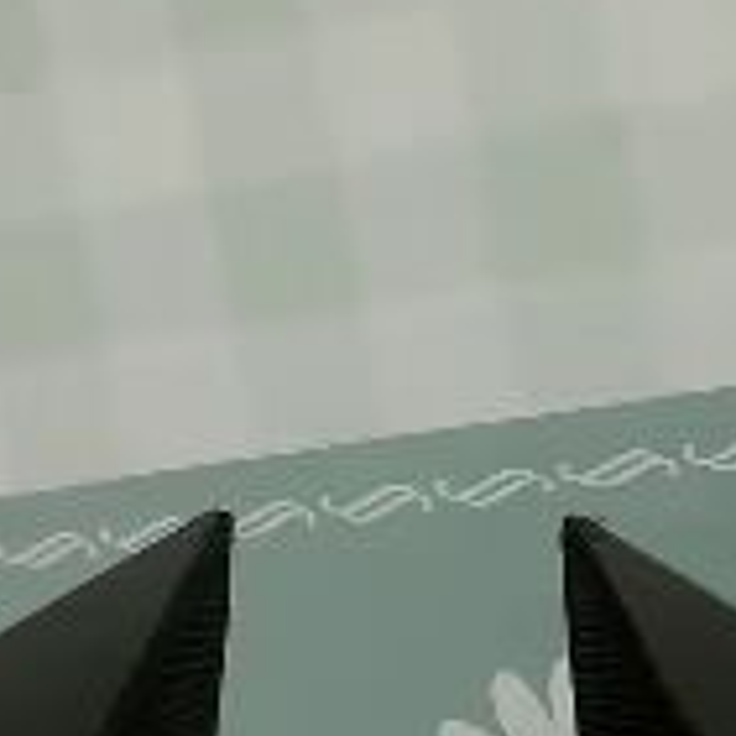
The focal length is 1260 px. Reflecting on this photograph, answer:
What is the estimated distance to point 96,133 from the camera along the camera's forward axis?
356 millimetres

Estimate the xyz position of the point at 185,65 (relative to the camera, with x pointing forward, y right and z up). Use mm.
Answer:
(347, -50, 83)

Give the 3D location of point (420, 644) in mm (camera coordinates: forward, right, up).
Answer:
(367, 15, -81)

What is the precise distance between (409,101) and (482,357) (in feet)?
0.237

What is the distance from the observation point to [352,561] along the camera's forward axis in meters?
0.366

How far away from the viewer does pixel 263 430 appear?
1.192 feet

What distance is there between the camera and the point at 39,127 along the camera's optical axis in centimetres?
35.9

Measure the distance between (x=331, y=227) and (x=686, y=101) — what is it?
0.101 metres

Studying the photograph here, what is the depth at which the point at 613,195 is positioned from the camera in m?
0.330

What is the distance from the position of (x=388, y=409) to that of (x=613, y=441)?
0.063 meters

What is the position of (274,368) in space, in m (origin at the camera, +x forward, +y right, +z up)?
(0.359, -0.027, 0.000)

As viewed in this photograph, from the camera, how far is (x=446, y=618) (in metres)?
0.364

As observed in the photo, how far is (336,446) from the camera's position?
360 millimetres

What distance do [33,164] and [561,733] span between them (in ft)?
0.734

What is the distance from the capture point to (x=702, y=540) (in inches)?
13.56

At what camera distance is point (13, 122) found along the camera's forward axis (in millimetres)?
361

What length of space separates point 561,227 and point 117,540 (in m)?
0.162
